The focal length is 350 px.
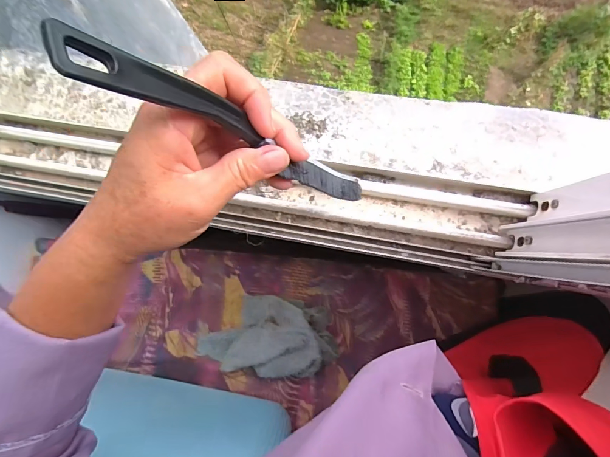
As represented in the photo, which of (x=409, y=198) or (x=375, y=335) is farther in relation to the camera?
(x=375, y=335)

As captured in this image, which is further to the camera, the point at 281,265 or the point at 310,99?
the point at 281,265

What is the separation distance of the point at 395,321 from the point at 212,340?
1.060 feet

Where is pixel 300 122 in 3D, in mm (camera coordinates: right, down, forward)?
(-5, -107, 351)

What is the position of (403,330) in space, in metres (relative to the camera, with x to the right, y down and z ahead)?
(0.165, 0.171, 0.581)

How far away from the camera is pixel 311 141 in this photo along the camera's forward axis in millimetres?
346

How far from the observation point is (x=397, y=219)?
32.9 cm

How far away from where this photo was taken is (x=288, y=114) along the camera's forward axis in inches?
13.93

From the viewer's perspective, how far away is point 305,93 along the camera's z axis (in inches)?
14.04

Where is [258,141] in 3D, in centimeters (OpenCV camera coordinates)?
(-2.6, -4.9, 19.4)

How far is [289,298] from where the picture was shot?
1.996 ft

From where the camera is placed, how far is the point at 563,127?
1.061ft

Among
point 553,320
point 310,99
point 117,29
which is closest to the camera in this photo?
point 310,99

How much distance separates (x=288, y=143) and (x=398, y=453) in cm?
19.7

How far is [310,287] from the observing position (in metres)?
0.602

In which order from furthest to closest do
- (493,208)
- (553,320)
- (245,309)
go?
(245,309) > (553,320) > (493,208)

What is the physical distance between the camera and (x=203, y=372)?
0.619 meters

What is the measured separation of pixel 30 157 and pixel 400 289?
53.5 centimetres

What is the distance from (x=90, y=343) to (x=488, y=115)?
0.378 metres

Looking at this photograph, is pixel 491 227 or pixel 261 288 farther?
pixel 261 288

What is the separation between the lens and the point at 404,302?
1.920 ft

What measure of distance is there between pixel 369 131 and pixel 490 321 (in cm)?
39.8

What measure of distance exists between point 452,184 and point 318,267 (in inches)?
12.33
